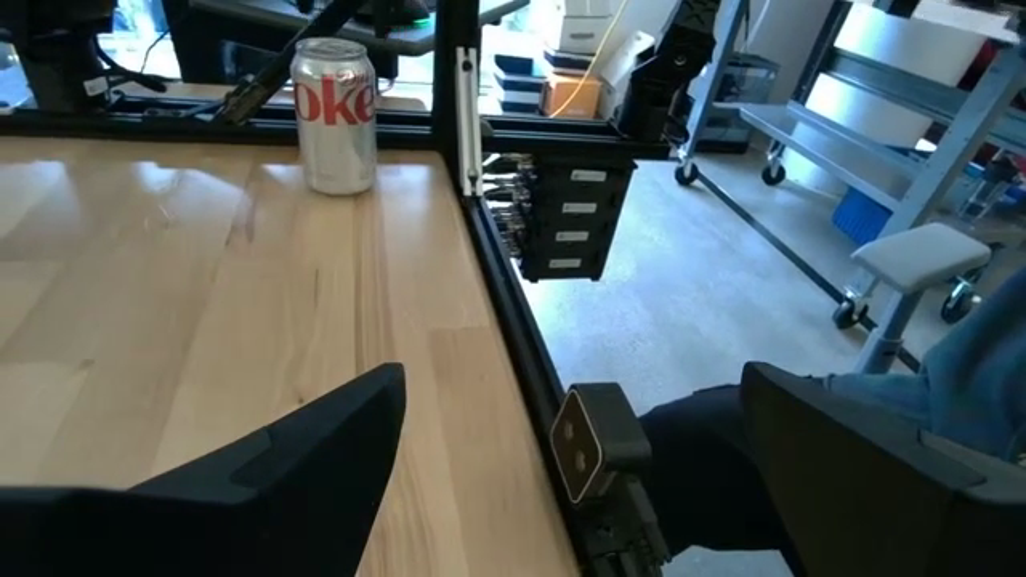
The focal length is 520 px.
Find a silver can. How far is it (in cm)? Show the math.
Location: (335, 114)
Opposite edges: (333, 37), (333, 194)
Size in the image = 194 - 37 = 157 px
True size ≈ 12.8 cm
Distance = focal length · true size / size in the image = 520 · 12.8 / 157 = 42.4 cm
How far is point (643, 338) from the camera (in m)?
1.62
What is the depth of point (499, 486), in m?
0.27
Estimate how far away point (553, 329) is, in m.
1.59
